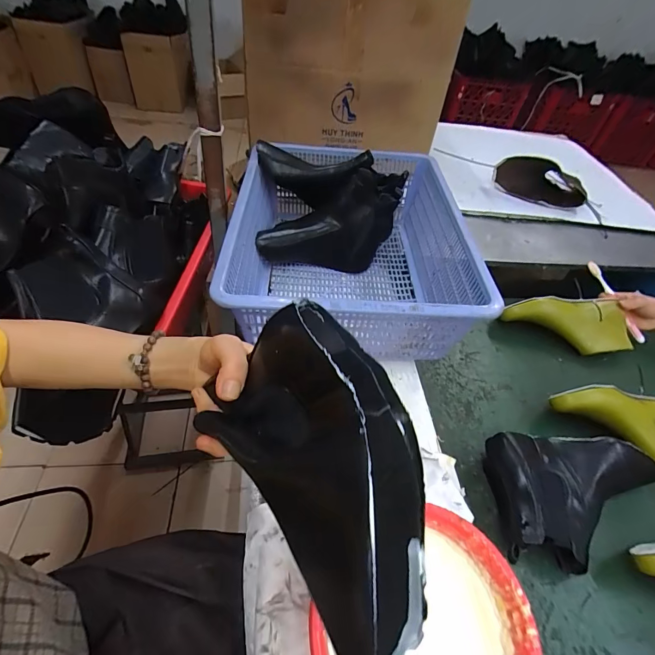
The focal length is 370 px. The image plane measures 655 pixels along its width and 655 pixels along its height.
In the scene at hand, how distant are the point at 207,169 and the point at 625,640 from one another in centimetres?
80.6

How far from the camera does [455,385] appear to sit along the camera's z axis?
2.058ft

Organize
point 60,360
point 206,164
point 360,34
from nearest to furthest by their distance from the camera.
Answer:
1. point 60,360
2. point 206,164
3. point 360,34

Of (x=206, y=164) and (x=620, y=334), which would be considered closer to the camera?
(x=206, y=164)

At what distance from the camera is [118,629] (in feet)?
1.09

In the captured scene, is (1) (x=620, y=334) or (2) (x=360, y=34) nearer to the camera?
(1) (x=620, y=334)

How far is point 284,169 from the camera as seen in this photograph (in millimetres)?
712

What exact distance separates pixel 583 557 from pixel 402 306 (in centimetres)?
36.4

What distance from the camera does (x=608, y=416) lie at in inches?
21.78

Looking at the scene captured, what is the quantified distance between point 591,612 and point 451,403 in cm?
29.1

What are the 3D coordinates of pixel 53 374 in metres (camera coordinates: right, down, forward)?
(-0.272, 0.047, 0.364)

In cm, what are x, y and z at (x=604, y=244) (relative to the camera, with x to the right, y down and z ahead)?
(71.2, -21.4, 94.1)

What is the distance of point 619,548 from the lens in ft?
1.58

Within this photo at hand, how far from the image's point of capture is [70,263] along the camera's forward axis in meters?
0.46

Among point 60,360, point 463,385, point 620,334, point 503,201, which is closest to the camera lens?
point 60,360

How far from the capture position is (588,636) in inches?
16.14

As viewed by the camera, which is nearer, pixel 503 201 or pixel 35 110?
pixel 35 110

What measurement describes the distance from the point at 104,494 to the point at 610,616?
3.978 ft

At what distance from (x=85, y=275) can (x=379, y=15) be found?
2.524ft

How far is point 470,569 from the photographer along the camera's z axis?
1.211 ft

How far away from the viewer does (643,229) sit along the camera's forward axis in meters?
1.00

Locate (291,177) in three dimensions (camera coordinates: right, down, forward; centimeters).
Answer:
(-7.0, -29.6, 72.1)

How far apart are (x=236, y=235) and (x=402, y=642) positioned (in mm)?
493
